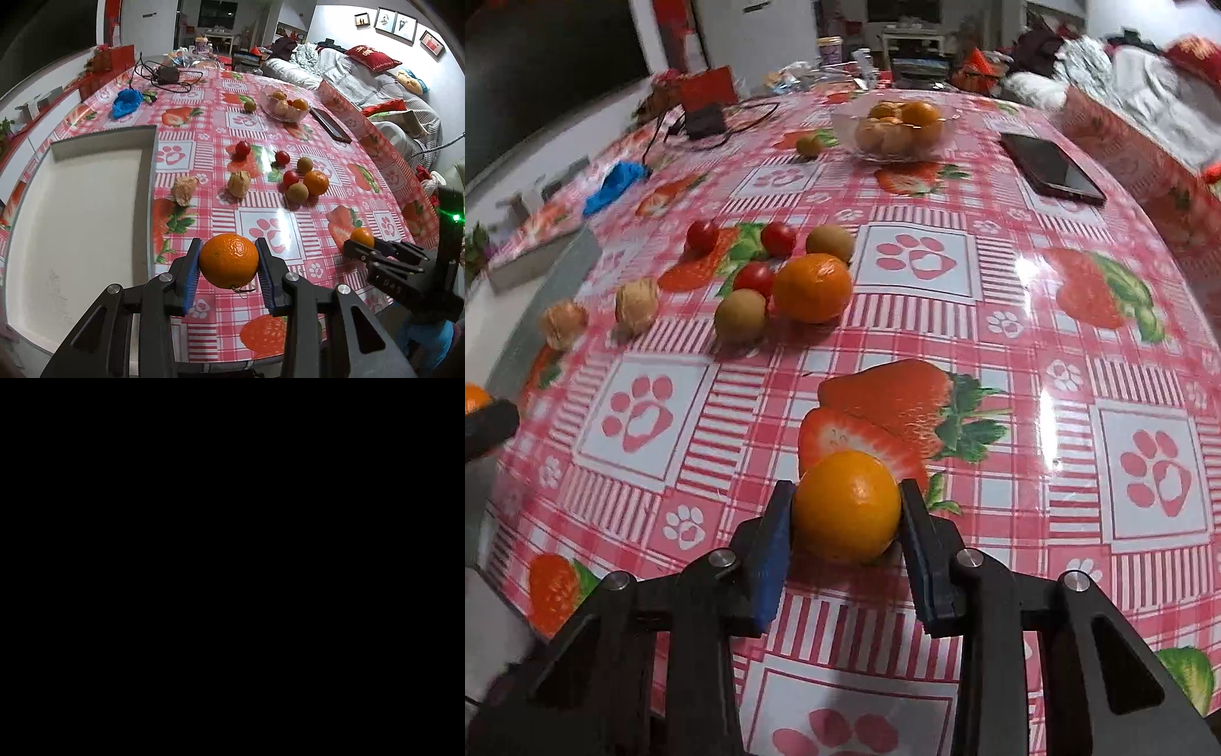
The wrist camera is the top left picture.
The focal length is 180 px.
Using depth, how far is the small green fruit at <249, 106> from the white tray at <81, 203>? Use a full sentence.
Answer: The estimated distance from the white tray at <81, 203> to the small green fruit at <249, 106> is 0.355 m.
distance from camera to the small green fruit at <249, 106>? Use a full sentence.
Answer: The small green fruit at <249, 106> is at a depth of 0.347 m.
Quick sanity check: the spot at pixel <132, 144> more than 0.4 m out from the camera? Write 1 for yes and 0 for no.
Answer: 0
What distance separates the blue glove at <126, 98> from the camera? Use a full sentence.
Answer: The camera depth at the blue glove at <126, 98> is 0.315 m.
